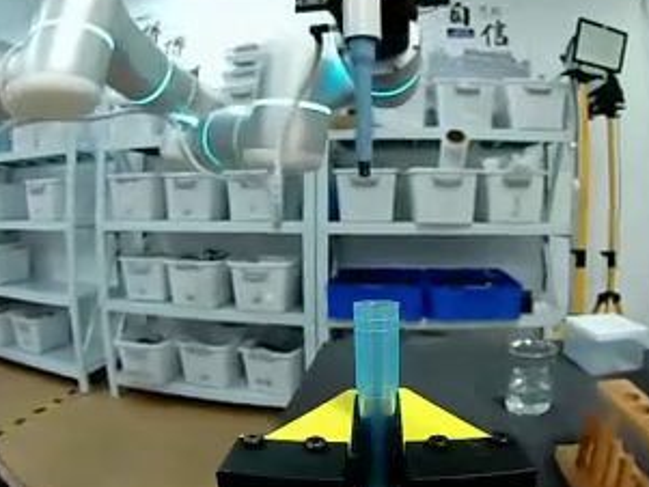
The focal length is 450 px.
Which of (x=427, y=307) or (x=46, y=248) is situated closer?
(x=427, y=307)

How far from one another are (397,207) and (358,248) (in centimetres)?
50.6

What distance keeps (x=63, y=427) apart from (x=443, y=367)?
78.77 inches

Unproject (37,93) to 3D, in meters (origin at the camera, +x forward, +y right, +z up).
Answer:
(0.450, -0.353, 0.174)

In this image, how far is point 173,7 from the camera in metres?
2.662

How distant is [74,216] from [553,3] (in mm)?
3048

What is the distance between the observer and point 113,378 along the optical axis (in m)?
2.290

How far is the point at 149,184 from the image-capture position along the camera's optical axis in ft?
7.119

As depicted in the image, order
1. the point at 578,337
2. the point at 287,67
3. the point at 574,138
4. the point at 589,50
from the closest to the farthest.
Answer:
1. the point at 287,67
2. the point at 578,337
3. the point at 589,50
4. the point at 574,138

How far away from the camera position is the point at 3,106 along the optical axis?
0.475 metres

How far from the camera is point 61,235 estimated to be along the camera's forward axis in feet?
9.356

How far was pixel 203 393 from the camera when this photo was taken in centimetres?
218.9

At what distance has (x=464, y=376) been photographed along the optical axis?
644mm

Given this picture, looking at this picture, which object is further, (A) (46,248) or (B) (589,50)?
(A) (46,248)

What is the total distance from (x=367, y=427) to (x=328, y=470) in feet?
0.127

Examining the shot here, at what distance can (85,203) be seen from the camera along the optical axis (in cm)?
251.5

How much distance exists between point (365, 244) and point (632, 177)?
5.381ft

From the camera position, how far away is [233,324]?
2355 mm

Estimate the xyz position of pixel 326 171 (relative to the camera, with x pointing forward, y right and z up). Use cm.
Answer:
(200.1, 0.7, 31.9)

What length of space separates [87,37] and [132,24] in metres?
0.113

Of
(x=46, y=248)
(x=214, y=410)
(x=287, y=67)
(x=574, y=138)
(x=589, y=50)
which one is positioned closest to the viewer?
(x=287, y=67)

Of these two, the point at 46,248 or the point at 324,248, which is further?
the point at 46,248

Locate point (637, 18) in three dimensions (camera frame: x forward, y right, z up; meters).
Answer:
(2.114, 1.938, 1.438)
